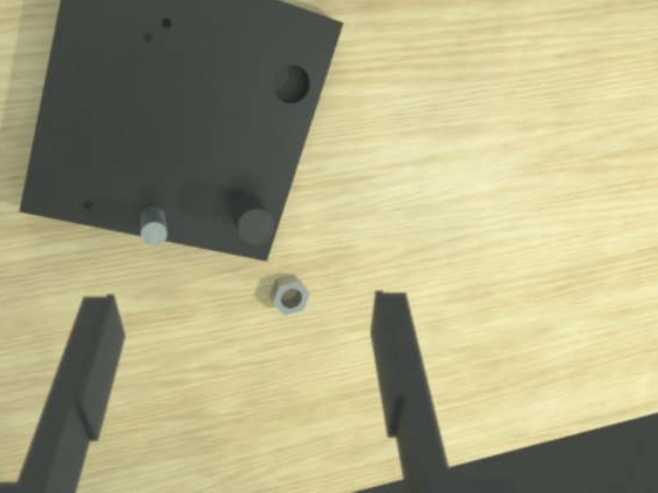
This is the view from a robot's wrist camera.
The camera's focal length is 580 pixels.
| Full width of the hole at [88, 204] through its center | 0.6cm |
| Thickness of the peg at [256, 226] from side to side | 2.4cm |
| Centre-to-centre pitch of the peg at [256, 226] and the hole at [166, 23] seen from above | 13.2cm |
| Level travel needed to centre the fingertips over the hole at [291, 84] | 7.9cm |
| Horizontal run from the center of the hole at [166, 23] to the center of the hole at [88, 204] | 12.5cm |
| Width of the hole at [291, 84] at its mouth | 2.5cm |
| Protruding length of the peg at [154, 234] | 3.1cm |
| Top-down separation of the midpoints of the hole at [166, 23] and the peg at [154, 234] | 12.5cm |
